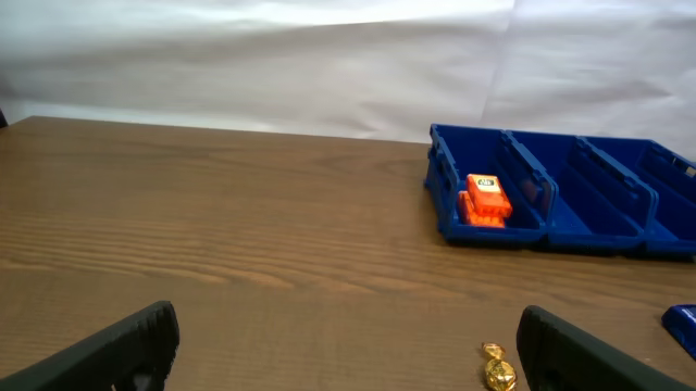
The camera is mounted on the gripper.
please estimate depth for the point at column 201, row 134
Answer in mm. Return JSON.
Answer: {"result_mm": 595}
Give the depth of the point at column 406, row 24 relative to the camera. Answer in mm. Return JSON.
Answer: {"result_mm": 531}
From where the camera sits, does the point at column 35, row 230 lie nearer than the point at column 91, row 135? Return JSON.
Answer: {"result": true}
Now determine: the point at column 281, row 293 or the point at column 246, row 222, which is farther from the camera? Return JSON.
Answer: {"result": "point at column 246, row 222"}
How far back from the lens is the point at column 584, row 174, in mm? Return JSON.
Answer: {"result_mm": 446}
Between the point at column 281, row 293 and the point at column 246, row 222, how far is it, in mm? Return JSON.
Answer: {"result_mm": 115}
